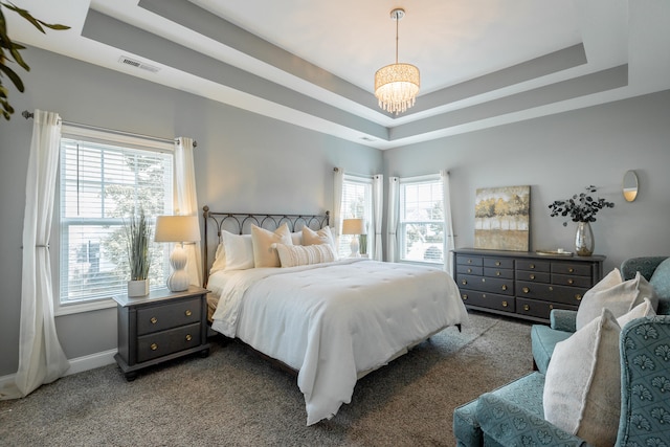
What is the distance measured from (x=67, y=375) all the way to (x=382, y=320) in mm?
2696

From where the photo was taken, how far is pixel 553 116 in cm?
422

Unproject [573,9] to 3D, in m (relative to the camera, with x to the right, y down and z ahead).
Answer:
(2.07, -1.85, 2.77)

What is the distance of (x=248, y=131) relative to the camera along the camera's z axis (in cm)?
404

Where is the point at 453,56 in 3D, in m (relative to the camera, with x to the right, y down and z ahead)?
(1.33, -1.88, 3.58)

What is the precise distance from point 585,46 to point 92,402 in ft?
16.8

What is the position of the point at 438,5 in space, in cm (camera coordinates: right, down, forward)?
(89, -188, 275)

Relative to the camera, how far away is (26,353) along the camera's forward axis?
243cm

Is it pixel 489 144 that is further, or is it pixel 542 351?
pixel 489 144

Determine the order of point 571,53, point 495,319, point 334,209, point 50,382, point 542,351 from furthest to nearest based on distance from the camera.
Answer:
point 334,209 > point 495,319 > point 571,53 > point 50,382 > point 542,351

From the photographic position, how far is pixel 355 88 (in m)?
4.33

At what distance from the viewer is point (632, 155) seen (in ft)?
12.1

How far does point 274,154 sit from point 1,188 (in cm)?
264

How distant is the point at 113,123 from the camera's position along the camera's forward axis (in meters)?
2.98

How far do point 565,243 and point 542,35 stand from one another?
251cm

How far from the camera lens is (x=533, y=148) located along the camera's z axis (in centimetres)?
438

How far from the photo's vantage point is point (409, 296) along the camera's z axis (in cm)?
277

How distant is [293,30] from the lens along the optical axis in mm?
3107

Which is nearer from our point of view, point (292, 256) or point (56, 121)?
point (56, 121)

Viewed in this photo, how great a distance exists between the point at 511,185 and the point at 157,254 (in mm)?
4616

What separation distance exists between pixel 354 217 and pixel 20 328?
4.32m

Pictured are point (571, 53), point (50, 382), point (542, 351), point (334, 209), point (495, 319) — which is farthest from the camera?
point (334, 209)
